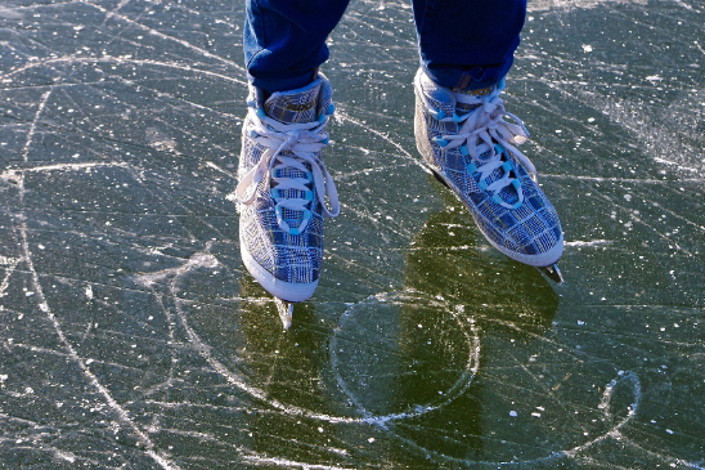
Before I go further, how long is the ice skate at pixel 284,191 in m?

0.27 m.

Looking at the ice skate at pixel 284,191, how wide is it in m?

0.12 m.

